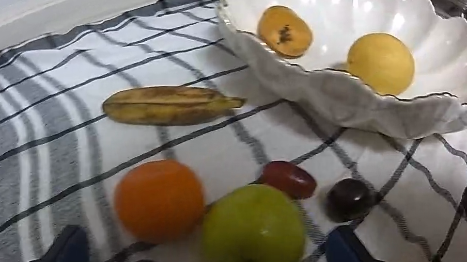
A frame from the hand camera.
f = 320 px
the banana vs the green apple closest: green apple
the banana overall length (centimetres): 10
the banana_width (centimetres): 3
